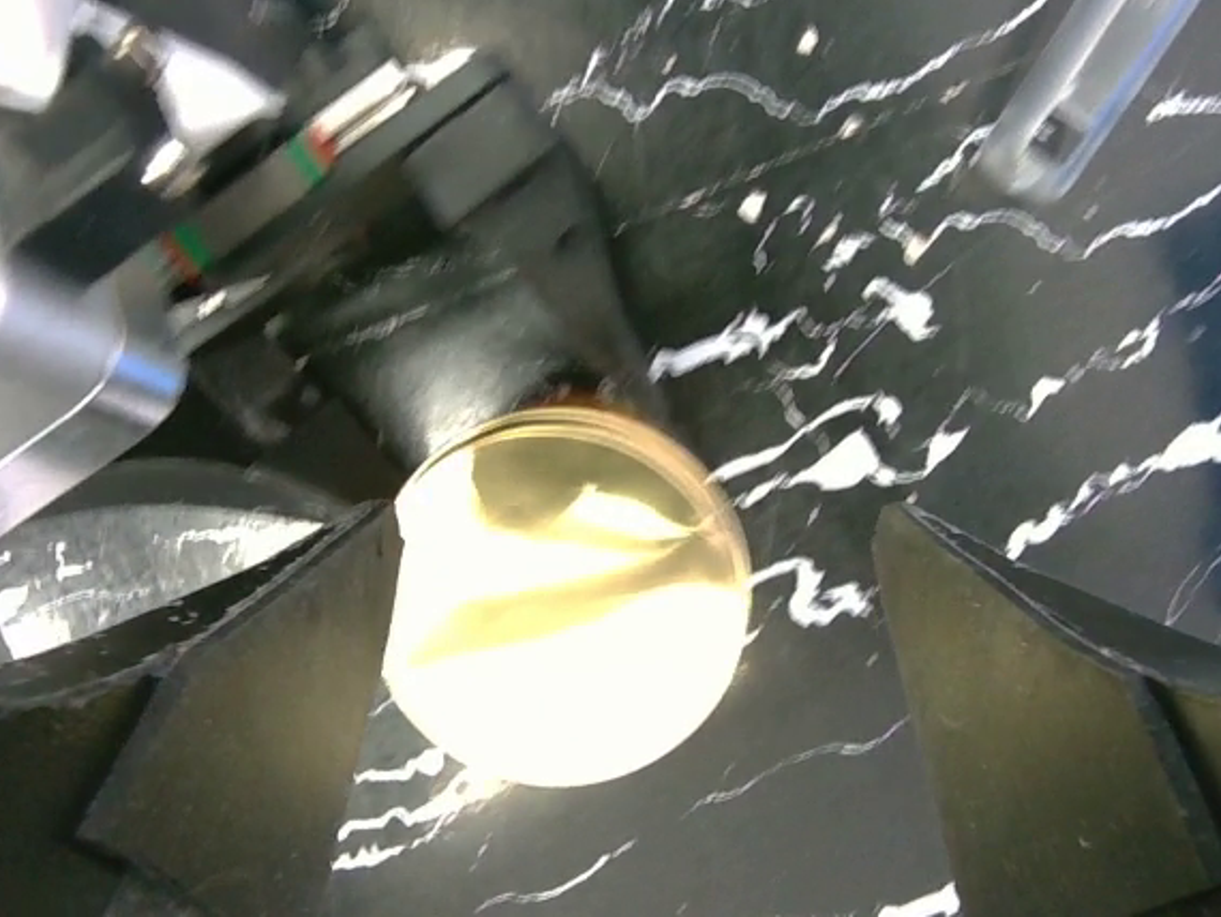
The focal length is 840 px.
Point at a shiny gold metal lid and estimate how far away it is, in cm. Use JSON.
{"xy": [568, 626], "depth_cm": 18.2}
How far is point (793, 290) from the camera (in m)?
0.245
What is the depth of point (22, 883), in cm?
6.3
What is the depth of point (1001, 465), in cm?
25.1
